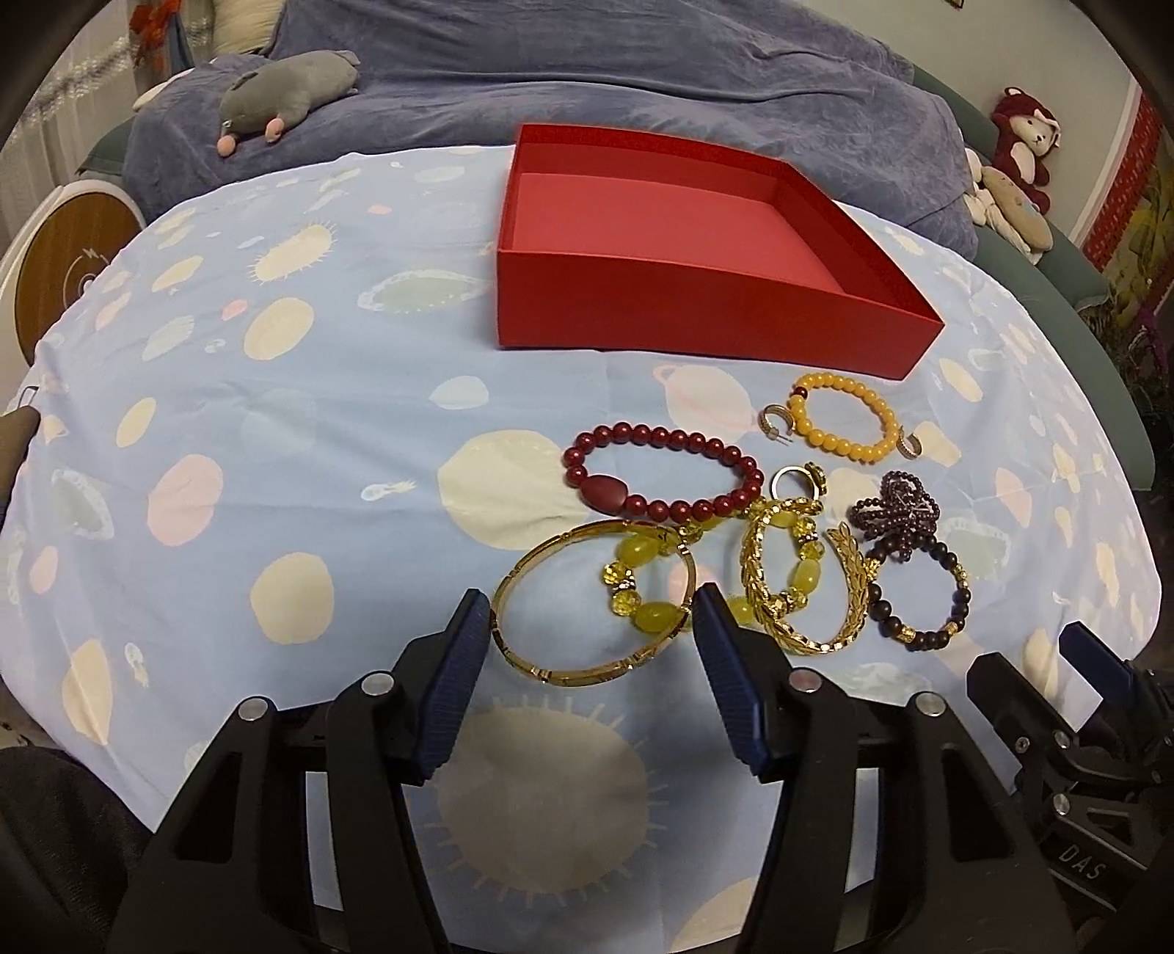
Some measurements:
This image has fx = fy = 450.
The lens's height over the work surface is 13.7 centimetres.
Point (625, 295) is 3.2 centimetres above the work surface.
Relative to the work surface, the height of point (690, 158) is 3.1 centimetres.
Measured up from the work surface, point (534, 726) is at 0.0 centimetres.
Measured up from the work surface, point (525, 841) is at 0.0 centimetres.
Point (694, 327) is 1.7 centimetres above the work surface.
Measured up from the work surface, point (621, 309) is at 2.5 centimetres.
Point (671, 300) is 3.1 centimetres above the work surface.
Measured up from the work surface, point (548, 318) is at 1.8 centimetres.
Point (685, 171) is 1.7 centimetres above the work surface.
